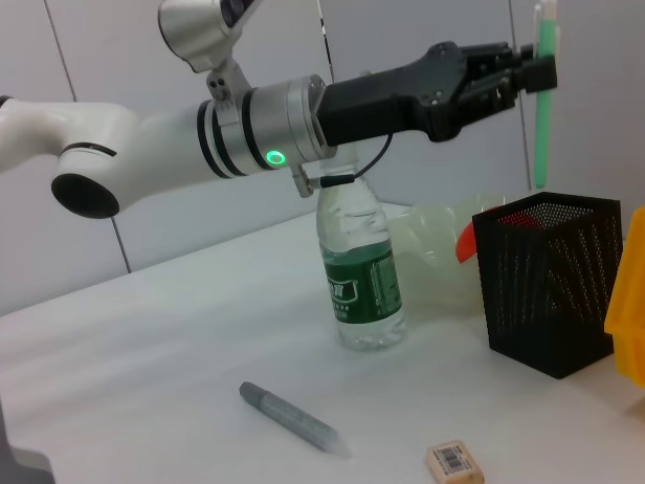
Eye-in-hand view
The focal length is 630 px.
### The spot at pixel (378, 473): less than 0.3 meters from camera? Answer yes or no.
no

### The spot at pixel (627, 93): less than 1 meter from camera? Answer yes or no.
yes

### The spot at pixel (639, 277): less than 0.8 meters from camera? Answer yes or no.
yes

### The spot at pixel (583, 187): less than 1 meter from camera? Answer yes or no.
yes

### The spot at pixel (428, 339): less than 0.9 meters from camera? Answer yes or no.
yes

